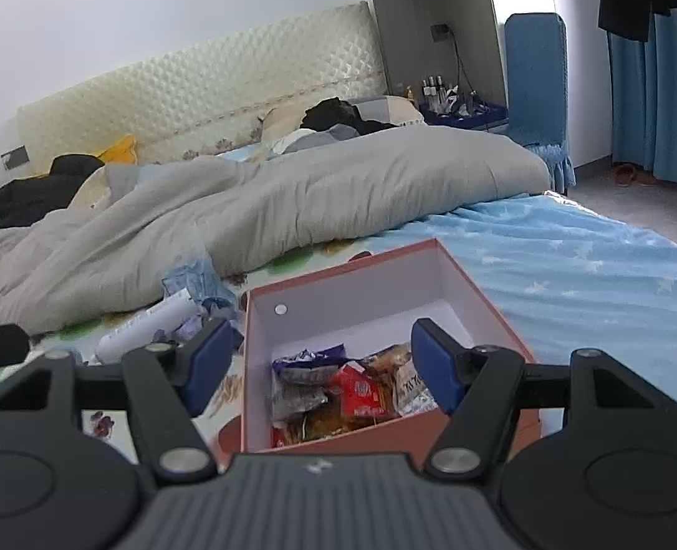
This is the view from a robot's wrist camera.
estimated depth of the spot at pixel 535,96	1.7 meters
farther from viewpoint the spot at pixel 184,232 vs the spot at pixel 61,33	The spot at pixel 61,33
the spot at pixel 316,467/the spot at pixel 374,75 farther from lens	The spot at pixel 374,75
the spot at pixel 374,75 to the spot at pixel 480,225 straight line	1.5 meters
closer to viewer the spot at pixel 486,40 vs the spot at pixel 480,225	The spot at pixel 480,225
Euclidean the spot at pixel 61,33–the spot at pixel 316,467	2.4 meters
